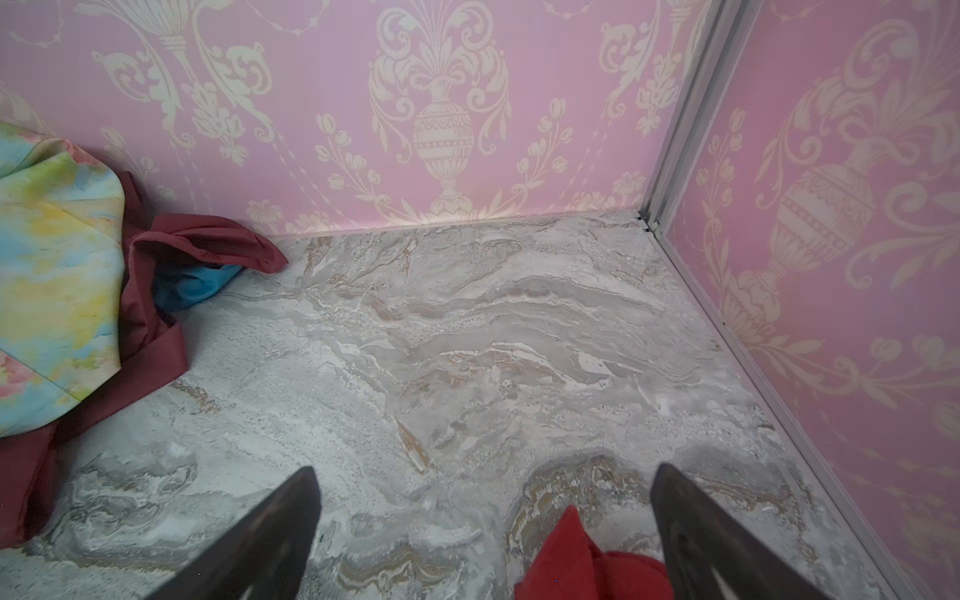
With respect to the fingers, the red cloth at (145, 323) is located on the left.
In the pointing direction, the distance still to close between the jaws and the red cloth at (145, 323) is 227mm.
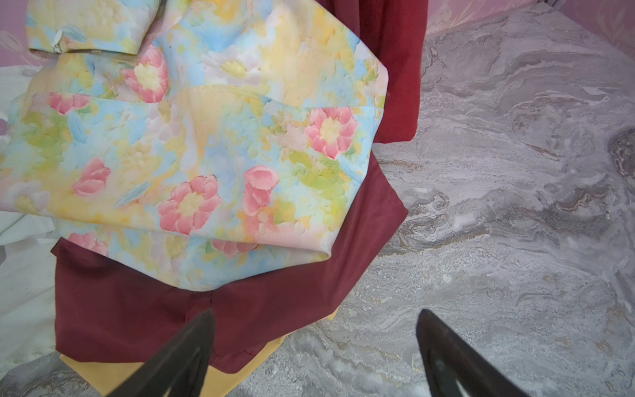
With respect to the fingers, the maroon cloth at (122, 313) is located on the left.
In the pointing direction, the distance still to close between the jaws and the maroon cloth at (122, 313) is 71mm.
